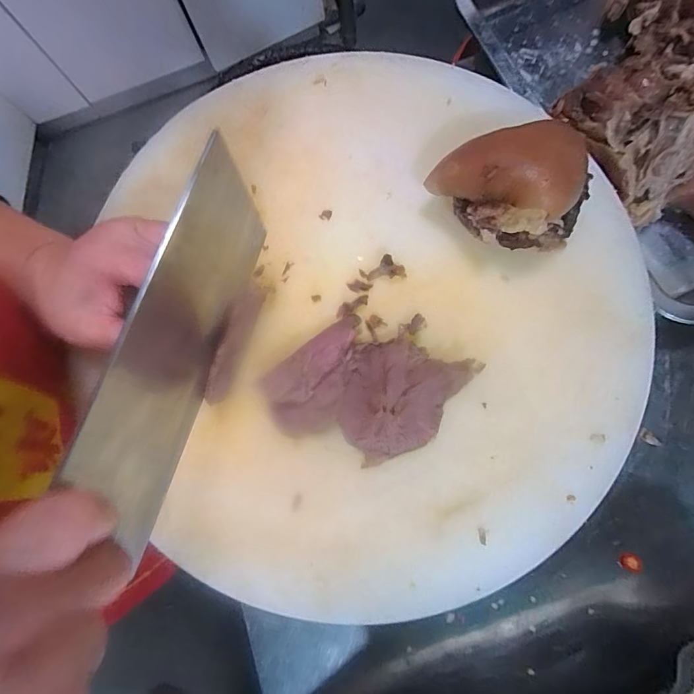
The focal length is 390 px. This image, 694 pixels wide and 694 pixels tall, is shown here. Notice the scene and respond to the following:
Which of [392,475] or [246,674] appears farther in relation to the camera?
[246,674]

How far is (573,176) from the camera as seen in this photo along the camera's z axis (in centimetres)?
20.9

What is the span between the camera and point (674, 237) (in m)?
0.33

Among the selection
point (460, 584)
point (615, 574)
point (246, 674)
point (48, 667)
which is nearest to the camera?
point (48, 667)

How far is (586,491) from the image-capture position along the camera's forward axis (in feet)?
0.75

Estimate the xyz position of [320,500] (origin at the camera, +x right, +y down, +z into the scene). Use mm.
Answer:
(-16, 93, 238)

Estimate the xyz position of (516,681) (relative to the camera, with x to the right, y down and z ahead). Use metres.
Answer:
(0.120, 0.237, 0.278)

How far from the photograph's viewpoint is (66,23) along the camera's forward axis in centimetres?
107.5

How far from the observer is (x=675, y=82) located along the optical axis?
285mm

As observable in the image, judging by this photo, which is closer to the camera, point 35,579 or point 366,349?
point 35,579

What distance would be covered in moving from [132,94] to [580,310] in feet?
5.10

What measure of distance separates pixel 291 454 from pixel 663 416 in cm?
28.7

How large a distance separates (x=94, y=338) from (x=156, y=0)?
1.35m

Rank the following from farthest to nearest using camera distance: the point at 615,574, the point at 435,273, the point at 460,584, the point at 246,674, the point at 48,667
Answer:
1. the point at 246,674
2. the point at 615,574
3. the point at 435,273
4. the point at 460,584
5. the point at 48,667

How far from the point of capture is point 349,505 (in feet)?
0.77

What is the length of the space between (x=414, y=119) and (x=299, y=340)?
0.18 metres

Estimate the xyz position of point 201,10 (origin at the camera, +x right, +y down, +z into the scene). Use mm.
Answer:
(-419, -970, 1131)

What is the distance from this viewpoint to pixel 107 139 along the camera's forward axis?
1.37m

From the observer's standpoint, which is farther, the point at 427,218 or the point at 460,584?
the point at 427,218

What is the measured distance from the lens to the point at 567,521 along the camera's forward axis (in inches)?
9.01

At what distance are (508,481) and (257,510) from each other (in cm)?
15.1

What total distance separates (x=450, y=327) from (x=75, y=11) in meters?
1.44

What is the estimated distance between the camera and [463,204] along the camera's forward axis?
0.24 m
